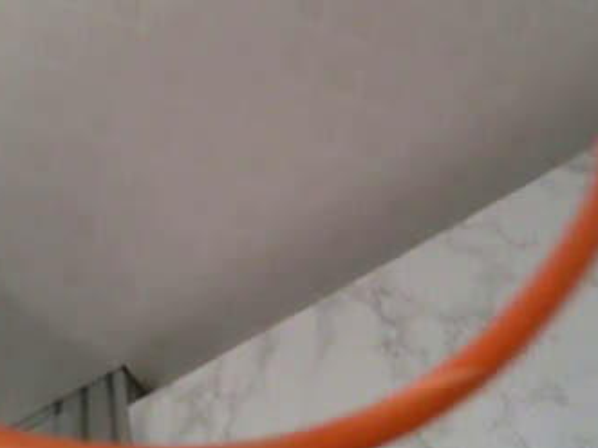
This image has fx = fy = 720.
The camera sees the spot at pixel (x=347, y=134) at a depth of 666 mm.
The camera sees the spot at pixel (x=425, y=232) at a depth of 732 mm.
The spot at pixel (x=266, y=277) lies at roughly 701 mm from the camera.
Relative to the camera, the spot at pixel (x=286, y=82) is deeper than the spot at pixel (x=429, y=369) by 99 mm.
The depth of the spot at pixel (x=392, y=177) is 697 mm.
